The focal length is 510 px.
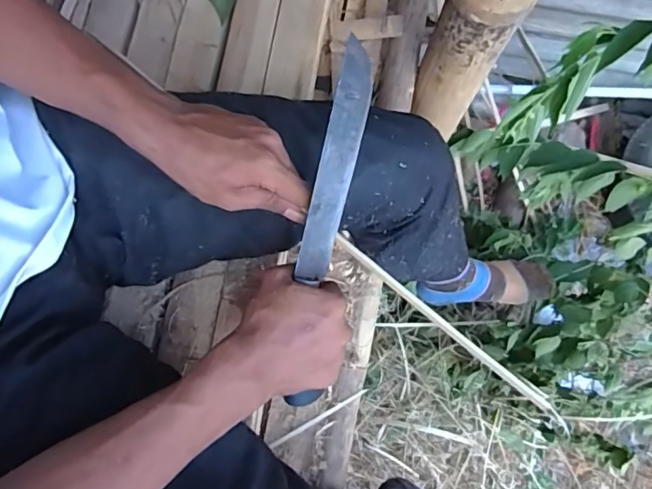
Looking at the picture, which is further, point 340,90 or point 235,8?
point 235,8

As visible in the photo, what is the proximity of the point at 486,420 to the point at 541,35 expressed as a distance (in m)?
0.946

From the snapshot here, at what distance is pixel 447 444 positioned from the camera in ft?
3.564

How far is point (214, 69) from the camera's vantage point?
579mm

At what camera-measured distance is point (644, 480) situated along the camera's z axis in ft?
3.794

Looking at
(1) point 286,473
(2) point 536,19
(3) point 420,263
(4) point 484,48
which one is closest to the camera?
(1) point 286,473

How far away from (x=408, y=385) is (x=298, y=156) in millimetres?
779

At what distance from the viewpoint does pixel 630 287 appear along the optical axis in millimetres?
716

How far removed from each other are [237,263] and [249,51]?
0.822ft

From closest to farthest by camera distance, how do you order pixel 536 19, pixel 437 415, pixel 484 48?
pixel 484 48, pixel 437 415, pixel 536 19

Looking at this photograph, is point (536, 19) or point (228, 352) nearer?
point (228, 352)

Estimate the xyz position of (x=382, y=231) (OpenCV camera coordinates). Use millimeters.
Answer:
(59, -13, 528)

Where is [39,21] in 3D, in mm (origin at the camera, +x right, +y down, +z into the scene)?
(-200, -156, 357)

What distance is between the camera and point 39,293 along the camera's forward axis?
1.286 feet

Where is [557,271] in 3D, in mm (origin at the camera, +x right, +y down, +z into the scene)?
(431, 51, 953)

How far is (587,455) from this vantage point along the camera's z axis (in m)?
1.176

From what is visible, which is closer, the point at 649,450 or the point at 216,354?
the point at 216,354

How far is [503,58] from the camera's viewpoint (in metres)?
1.377

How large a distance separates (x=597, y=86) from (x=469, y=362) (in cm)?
87.7

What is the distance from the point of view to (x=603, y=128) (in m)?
1.513

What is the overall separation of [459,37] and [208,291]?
0.365 m

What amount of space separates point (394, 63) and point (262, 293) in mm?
377

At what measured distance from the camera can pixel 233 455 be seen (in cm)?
40.7
